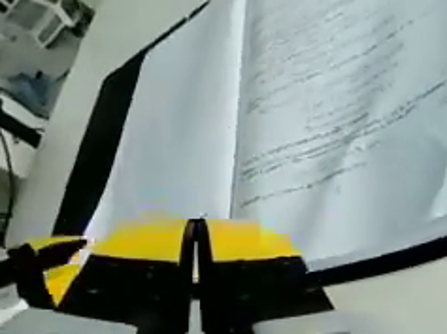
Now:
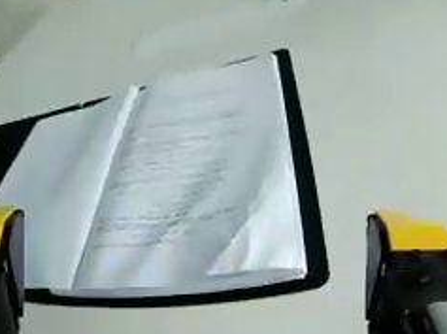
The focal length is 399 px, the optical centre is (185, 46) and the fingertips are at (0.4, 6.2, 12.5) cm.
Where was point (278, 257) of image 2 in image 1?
out of view
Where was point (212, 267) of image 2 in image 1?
[438, 197]
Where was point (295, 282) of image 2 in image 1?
out of view
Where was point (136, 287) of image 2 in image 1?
[324, 257]
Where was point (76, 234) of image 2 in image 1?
[217, 190]
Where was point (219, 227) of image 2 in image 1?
[427, 123]
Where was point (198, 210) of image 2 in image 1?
[384, 105]
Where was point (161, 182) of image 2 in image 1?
[313, 78]
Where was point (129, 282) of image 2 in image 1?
[309, 248]
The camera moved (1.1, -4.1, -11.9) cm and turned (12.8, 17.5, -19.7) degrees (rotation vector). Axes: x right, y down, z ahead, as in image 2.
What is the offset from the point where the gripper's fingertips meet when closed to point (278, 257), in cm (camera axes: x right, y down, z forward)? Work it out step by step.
Match in image 1: out of view, so can't triangulate
Estimated depth ≈ 23.8 cm
Right of the camera ≈ 6.3 cm
Down from the camera ≈ 14.3 cm
From the fingertips = (right, down, depth) - fingertips = (6.3, 14.3, 23.8) - (0.4, 6.2, 12.5) = (5.9, 8.1, 11.3) cm
Is that point where the fingertips would close? no
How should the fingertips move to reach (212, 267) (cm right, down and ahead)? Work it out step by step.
Match in image 1: (438, 197)
Lens distortion: large, but it mostly cancels out here
Corrected for the turn = (438, 197) rotated by (-12.8, -17.5, 19.7) degrees = (236, 344)
Parallax in y = 344 - 267 = 77 px
Pixels from centre = 344 - 46 = 298 px
Depth = (focal length · move down - pixels from centre · move ahead) / parallax = (399 · (-4.1) - 298 · (-11.9)) / 77 = (-1635.9 - (-3546.2)) / 77 = 1910.3 / 77 = 24.8 cm
Right of the camera ≈ 1.8 cm
Down from the camera ≈ 15.4 cm
From the fingertips = (right, down, depth) - fingertips = (1.8, 15.4, 24.8) - (0.4, 6.2, 12.5) = (1.4, 9.2, 12.3) cm
Is that point where the fingertips would close? no
